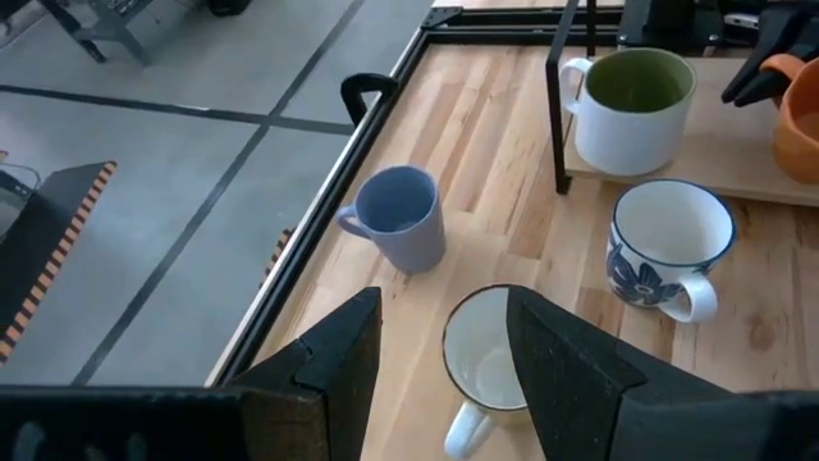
1. To the gripper's fingertips, which is closer: the orange mug at <797, 123> or the white mug at <612, 122>?
the white mug
2. Keeping the gripper fixed, which way in the image must the blue-grey mug at <393, 209> be moved to line up with it: left or right?
right
